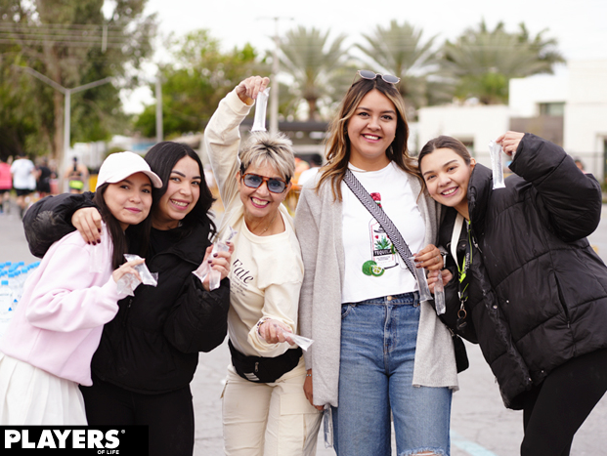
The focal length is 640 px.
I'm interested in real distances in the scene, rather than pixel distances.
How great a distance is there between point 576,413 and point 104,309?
192 cm

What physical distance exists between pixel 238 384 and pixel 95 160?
164ft

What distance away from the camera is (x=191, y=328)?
2.55m

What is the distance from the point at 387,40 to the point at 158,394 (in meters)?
31.9

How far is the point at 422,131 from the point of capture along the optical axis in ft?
118

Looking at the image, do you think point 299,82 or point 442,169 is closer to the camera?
point 442,169

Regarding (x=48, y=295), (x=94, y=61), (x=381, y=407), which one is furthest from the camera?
(x=94, y=61)

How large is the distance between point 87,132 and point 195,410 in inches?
1332

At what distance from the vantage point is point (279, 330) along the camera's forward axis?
265 centimetres

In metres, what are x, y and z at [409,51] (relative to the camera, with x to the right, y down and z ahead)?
(5.37, -9.00, 32.73)

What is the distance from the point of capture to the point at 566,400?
2596 millimetres

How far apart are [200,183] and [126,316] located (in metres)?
0.67

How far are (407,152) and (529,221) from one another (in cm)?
71

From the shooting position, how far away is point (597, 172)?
31.8m

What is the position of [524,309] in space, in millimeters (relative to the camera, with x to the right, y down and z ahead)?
(912, 335, 2644)

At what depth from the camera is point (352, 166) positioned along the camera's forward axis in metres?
3.09

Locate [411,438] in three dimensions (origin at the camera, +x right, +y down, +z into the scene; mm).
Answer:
(464, 910, 2761)

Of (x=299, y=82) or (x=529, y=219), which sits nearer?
(x=529, y=219)

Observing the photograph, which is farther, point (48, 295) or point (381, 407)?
point (381, 407)

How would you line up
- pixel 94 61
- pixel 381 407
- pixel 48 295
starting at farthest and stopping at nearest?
pixel 94 61
pixel 381 407
pixel 48 295

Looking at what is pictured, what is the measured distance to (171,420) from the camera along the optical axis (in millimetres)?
2685

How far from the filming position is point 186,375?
8.92 ft

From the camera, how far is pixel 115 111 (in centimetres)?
3600
